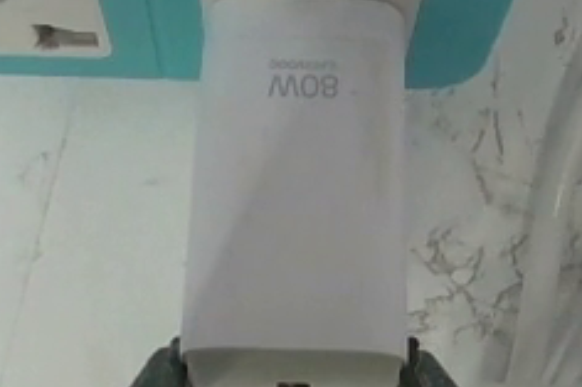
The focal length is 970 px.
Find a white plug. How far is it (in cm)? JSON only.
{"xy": [297, 314], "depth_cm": 13.1}
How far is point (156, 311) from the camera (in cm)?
21.3
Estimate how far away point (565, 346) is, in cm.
21.7
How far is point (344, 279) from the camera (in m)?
0.132
